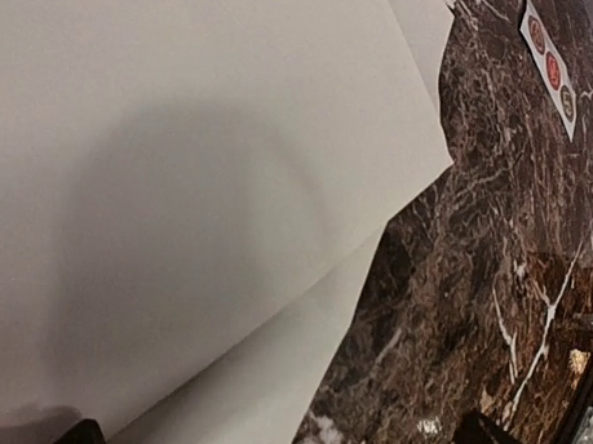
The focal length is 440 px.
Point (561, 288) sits 29 centimetres from the camera.
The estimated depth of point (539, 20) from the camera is 31 centimetres.
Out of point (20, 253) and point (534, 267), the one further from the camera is point (534, 267).
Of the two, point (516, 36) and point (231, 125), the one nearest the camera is point (231, 125).
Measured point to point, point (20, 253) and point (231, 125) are 7 centimetres apart.
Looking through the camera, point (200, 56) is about 12 centimetres away.
